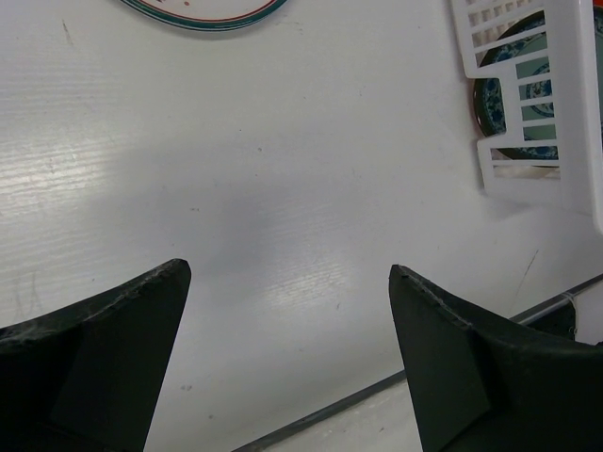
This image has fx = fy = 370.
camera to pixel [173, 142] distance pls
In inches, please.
Its depth is about 11.6 in.
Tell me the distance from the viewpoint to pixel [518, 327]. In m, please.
It's roughly 0.082 m from the lens.
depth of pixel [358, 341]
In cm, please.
It's roughly 40.0 cm from the lens.
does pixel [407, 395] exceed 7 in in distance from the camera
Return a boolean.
true
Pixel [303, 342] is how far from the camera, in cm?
I'd estimate 37.0 cm.
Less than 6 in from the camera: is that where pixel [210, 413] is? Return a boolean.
false
